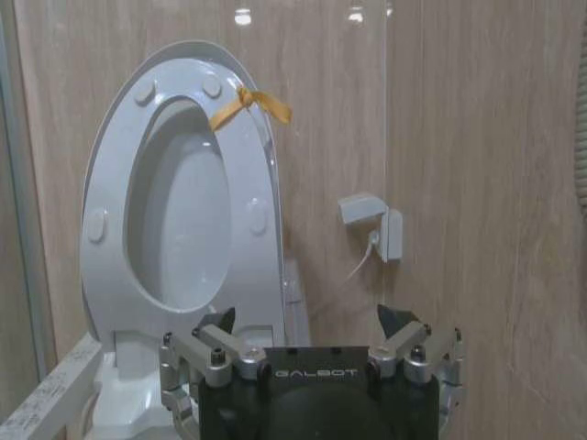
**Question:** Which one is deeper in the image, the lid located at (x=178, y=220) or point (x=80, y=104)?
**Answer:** Point (x=80, y=104) is the farther one.

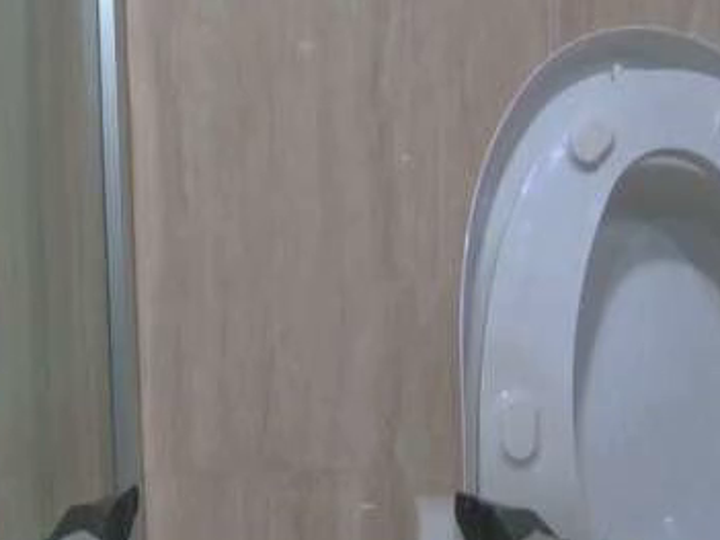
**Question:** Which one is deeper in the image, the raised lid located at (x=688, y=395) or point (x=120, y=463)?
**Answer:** Point (x=120, y=463) is the farther one.

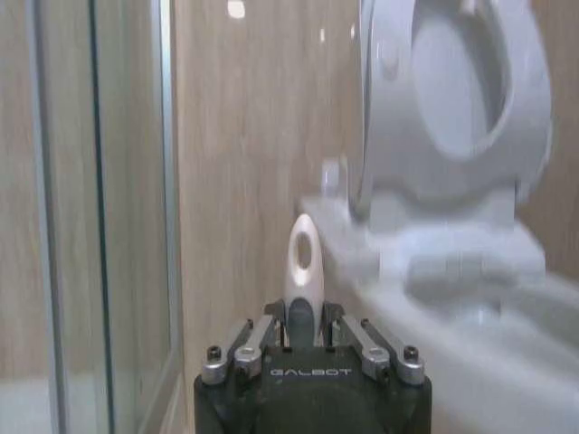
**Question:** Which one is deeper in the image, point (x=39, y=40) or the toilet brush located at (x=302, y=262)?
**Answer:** Point (x=39, y=40) is the farther one.

